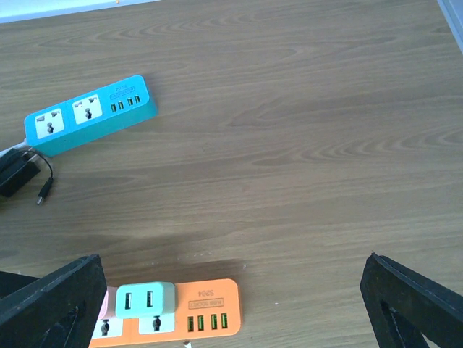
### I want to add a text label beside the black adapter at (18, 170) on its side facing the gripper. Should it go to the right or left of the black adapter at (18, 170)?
right

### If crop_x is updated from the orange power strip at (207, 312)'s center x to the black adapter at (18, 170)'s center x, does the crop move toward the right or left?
left

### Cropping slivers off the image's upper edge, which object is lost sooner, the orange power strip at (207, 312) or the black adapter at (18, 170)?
the black adapter

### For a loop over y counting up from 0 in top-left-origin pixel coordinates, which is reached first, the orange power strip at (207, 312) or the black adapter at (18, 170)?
the black adapter

